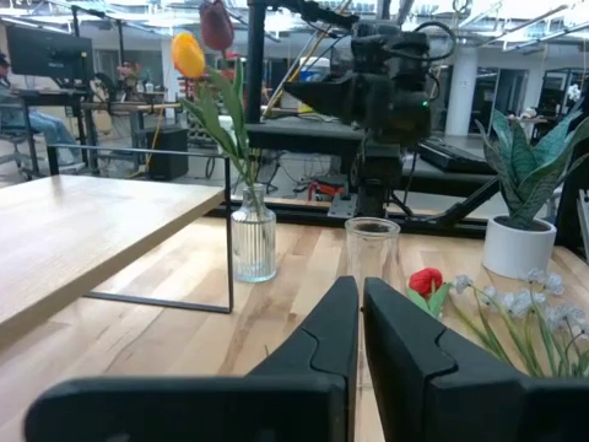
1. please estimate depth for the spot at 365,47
491mm.
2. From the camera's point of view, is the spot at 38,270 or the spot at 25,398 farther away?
The spot at 25,398.
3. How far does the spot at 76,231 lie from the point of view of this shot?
297mm.
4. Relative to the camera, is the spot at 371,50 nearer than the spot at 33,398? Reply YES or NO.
NO.
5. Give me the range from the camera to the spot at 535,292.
513mm.
